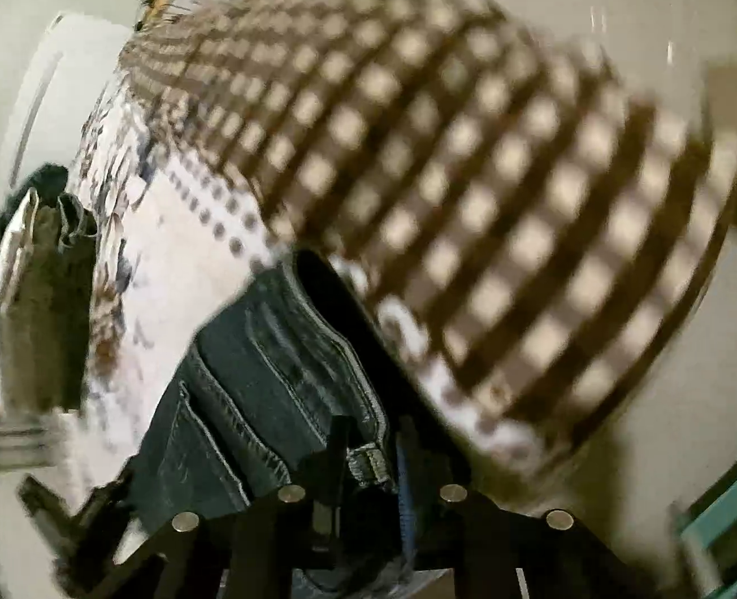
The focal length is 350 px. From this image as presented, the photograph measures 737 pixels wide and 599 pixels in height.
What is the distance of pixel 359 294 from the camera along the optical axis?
0.178 metres

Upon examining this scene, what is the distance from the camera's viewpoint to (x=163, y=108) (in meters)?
0.317

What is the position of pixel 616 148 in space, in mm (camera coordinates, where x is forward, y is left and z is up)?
(116, -109, 71)

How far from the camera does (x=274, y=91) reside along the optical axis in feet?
0.673

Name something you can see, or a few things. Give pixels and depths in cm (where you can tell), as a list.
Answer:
- brown checked cover (459, 178): 15.5 cm
- jeans (261, 382)

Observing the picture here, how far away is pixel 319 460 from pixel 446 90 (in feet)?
0.588

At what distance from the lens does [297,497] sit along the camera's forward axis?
74 mm

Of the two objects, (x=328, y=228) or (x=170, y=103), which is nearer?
(x=328, y=228)

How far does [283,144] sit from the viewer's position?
0.647ft

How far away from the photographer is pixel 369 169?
0.176m

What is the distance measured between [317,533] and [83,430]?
607mm

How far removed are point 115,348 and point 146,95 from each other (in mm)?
369

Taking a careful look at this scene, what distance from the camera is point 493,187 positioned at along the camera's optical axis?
0.481 ft

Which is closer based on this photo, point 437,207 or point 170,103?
point 437,207

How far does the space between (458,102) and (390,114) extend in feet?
0.119

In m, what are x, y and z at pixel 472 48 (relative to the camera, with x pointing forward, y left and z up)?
(0.151, -0.056, 0.142)

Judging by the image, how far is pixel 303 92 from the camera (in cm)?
19.2

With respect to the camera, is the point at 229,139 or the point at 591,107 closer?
the point at 591,107
